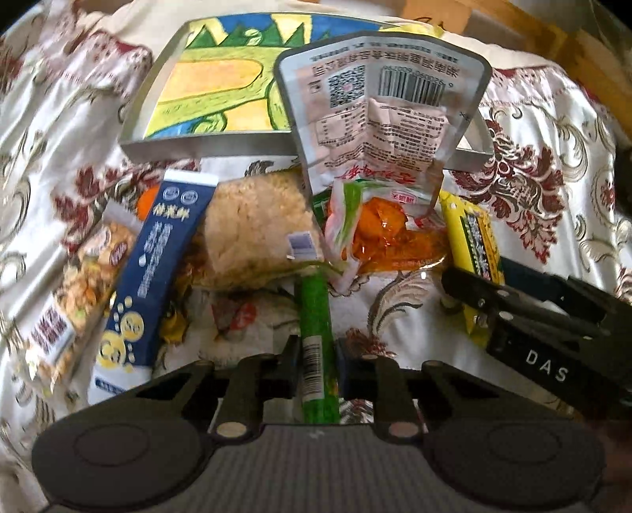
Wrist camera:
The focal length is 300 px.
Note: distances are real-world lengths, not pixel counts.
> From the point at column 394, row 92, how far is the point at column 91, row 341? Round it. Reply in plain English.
The point at column 91, row 341 lies at a distance from the point at column 394, row 92 of about 23 centimetres.
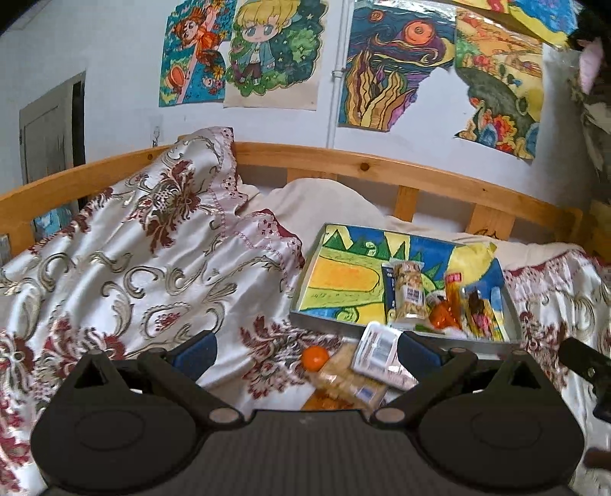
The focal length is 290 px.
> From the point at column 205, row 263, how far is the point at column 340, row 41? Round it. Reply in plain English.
The point at column 340, row 41 lies at a distance from the point at column 205, row 263 of about 59 centimetres.
